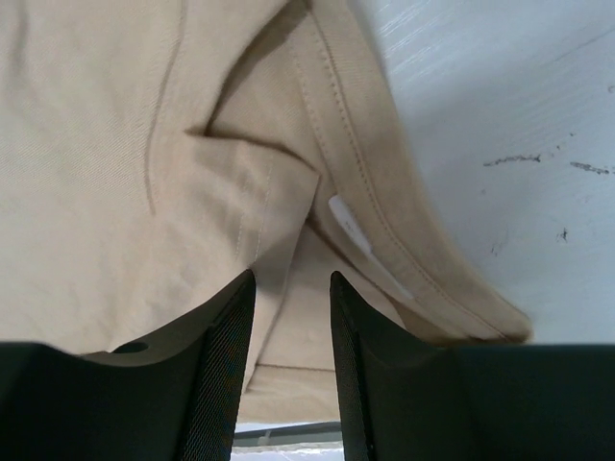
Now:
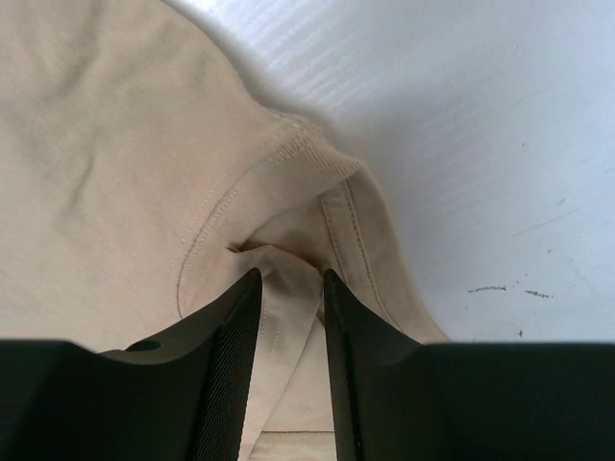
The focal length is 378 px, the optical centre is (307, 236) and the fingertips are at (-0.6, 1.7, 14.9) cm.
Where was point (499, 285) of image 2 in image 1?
[530, 154]
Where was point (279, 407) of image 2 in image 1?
[273, 337]
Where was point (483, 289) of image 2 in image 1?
[507, 161]
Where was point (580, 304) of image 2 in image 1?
out of view
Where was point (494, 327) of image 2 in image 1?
[525, 222]
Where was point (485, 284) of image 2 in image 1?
[509, 153]
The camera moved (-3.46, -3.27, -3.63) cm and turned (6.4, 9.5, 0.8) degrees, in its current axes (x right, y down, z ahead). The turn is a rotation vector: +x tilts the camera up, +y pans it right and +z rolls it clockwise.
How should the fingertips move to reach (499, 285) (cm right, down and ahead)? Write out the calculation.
In image 1: (530, 154)
Lens distortion: small
Corrected for the turn = (530, 154) rotated by (-6.4, -9.5, -0.8) degrees = (449, 200)
Parallax in y = 200 - 285 = -85 px
Pixels from centre = 200 - 236 = -36 px
Depth = (focal length * move down - pixels from centre * move ahead) / parallax = (378 * (-3.27) - (-36) * (-3.63)) / (-85) = (-1236.06 - 130.68) / (-85) = -1366.74 / (-85) = 16.1 cm
Right of the camera = (x - centre x) * depth / focal length = (499 - 307) * 16.1 / 378 = 8.2 cm
Down from the camera = (y - centre y) * depth / focal length = (285 - 236) * 16.1 / 378 = 2.1 cm
From the fingertips = (right, down, depth) - fingertips = (8.2, 2.1, 16.1) - (-0.6, 1.7, 14.9) = (8.8, 0.4, 1.2) cm
Would the fingertips close on that exact spot? no
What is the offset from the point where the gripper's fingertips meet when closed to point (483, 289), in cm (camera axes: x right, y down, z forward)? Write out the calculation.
In image 1: (507, 161)
Lens distortion: small
Corrected for the turn = (507, 161) rotated by (-6.4, -9.5, -0.8) degrees = (430, 206)
Parallax in y = 206 - 289 = -83 px
Pixels from centre = 206 - 236 = -30 px
Depth = (focal length * move down - pixels from centre * move ahead) / parallax = (378 * (-3.27) - (-30) * (-3.63)) / (-83) = (-1236.06 - 108.9) / (-83) = -1344.96 / (-83) = 16.2 cm
Right of the camera = (x - centre x) * depth / focal length = (483 - 307) * 16.2 / 378 = 7.5 cm
Down from the camera = (y - centre y) * depth / focal length = (289 - 236) * 16.2 / 378 = 2.3 cm
From the fingertips = (right, down, depth) - fingertips = (7.5, 2.3, 16.2) - (-0.6, 1.7, 14.9) = (8.1, 0.6, 1.3) cm
Would the fingertips close on that exact spot? no
